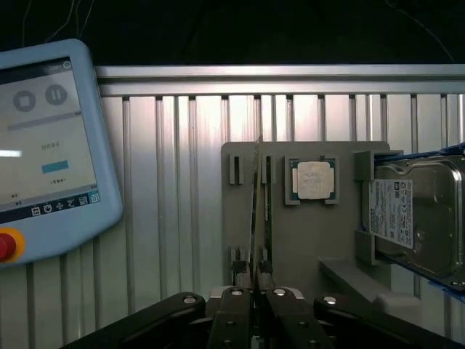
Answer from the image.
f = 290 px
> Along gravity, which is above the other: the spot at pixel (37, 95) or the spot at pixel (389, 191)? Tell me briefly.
The spot at pixel (389, 191) is higher.
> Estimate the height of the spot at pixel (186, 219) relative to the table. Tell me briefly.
It's 0.0 cm up.
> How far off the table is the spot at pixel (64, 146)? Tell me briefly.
Its height is 3.1 cm.
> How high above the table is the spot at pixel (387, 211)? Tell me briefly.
It's 6.8 cm up.
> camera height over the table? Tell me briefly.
It's 35.0 cm up.
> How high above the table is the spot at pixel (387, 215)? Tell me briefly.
It's 6.8 cm up.
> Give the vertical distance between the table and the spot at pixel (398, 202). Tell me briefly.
It's 8.7 cm up.
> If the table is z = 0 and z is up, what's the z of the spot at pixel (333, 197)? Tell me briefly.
It's 1.9 cm up.
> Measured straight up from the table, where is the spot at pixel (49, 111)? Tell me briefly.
Its height is 2.9 cm.
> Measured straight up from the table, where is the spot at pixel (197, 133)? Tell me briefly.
Its height is 0.0 cm.
